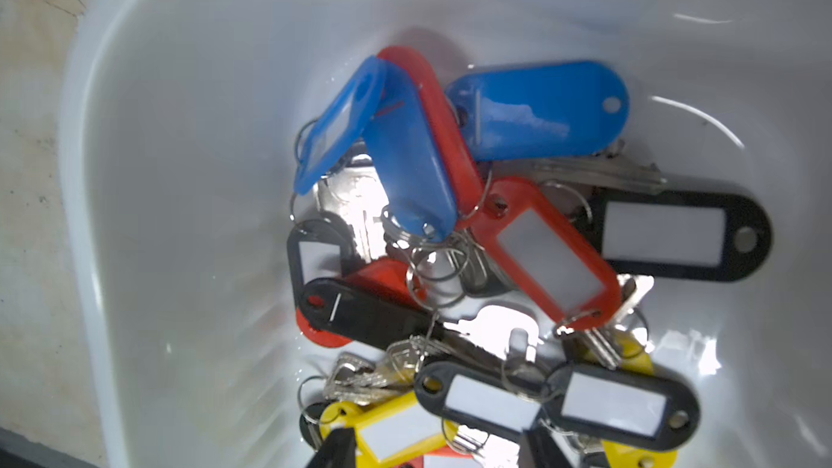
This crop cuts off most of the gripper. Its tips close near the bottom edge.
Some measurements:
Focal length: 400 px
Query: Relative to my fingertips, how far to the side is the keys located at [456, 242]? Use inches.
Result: right 0.4
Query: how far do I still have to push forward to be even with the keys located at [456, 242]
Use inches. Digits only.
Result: 1.6
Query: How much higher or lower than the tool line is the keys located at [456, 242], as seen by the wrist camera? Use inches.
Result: up 1.2
